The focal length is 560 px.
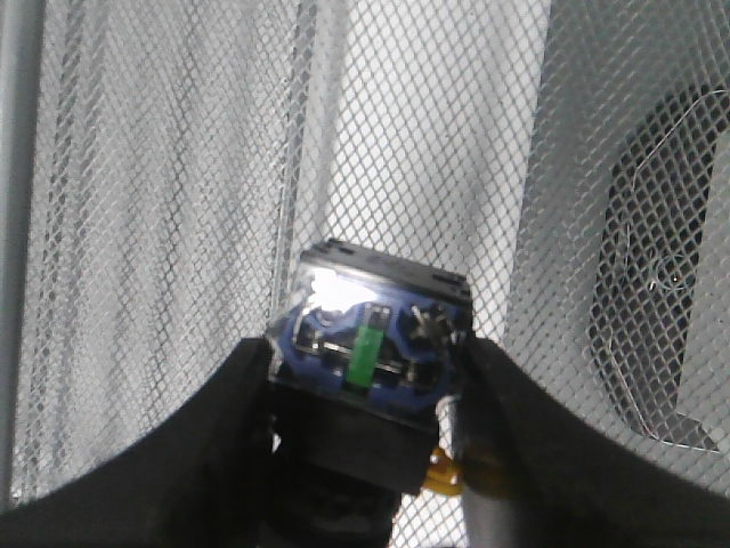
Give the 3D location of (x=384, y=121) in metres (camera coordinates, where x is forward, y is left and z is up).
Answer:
(0.245, -0.008, 0.056)

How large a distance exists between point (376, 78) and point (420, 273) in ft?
0.490

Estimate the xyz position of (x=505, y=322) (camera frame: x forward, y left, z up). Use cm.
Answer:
(24.5, -6.1, -3.2)

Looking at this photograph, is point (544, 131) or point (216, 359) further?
point (216, 359)

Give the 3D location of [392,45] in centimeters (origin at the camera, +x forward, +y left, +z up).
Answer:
(24.2, -1.2, 8.8)

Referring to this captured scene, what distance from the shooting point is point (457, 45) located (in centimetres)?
23.7

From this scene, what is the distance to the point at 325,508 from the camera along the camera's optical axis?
105 mm

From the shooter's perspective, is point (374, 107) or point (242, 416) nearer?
point (242, 416)

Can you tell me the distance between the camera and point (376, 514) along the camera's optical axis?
0.350ft

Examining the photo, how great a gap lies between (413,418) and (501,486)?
2.4 centimetres

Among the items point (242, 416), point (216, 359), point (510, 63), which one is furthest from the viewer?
point (216, 359)

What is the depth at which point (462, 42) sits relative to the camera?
236 millimetres

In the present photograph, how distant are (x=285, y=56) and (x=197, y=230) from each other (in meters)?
0.089

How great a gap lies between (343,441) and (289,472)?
0.52 inches

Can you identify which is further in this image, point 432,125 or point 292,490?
point 432,125

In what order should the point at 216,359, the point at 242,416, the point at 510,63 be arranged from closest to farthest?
1. the point at 242,416
2. the point at 510,63
3. the point at 216,359

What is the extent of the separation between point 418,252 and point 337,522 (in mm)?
153

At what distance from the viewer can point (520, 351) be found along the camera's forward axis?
246 mm

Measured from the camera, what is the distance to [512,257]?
242mm

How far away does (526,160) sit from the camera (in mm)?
238

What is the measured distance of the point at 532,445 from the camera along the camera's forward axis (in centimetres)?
7.6

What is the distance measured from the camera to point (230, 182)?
25.7cm

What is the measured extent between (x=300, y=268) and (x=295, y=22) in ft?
0.566
